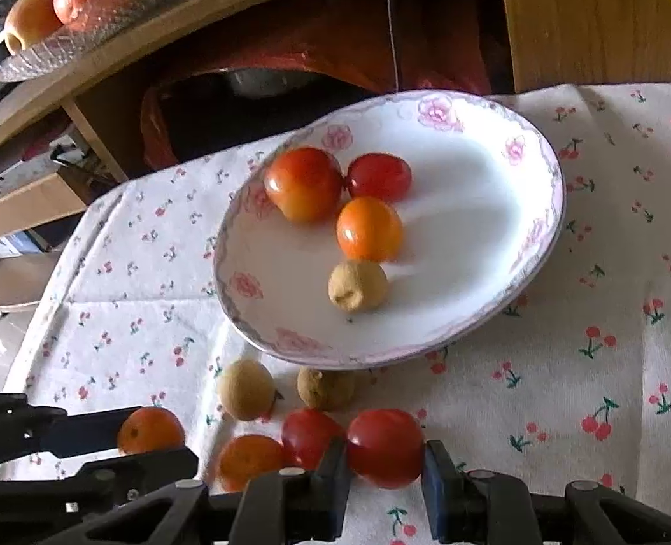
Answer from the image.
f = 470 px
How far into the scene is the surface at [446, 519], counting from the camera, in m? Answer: 0.087 m
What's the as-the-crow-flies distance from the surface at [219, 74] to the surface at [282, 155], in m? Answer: 0.256 m
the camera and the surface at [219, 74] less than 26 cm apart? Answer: no
